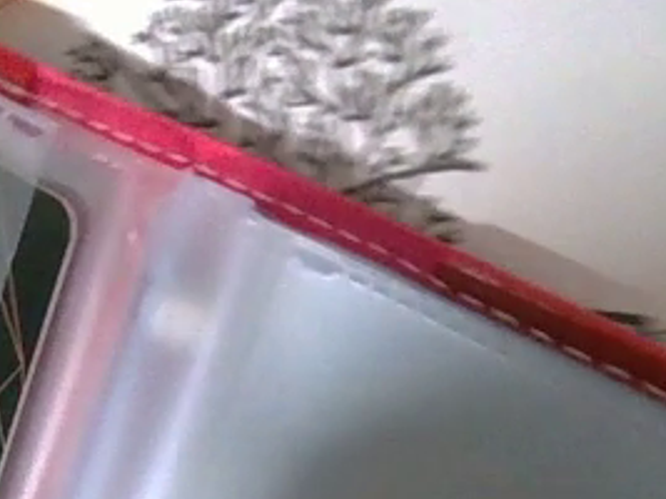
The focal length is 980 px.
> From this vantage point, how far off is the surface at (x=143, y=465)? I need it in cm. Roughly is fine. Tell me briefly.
It's 9 cm away.
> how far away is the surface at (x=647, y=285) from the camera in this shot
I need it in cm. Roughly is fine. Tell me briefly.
Maybe 8 cm.
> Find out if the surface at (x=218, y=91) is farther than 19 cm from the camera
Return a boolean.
False
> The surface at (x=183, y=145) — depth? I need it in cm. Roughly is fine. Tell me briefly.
9 cm.
